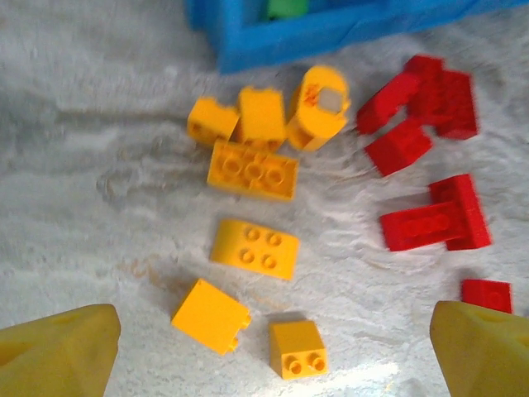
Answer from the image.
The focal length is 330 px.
> What would the orange lego near x=243, y=169 measure tip to tip, in inches?
2.5 in.
> Give the depth of the orange lego near x=243, y=169 relative to the camera. (Unit: inches)
9.5 in.
> I'm about to grab the orange lego near x=243, y=169. How wide is it, in inches?
1.3 in.
> What's the range from the camera to the blue bin, in inches?
8.5 in.
> From the orange lego near x=243, y=169, how far is the blue bin near x=245, y=40, in inches?
3.5 in.
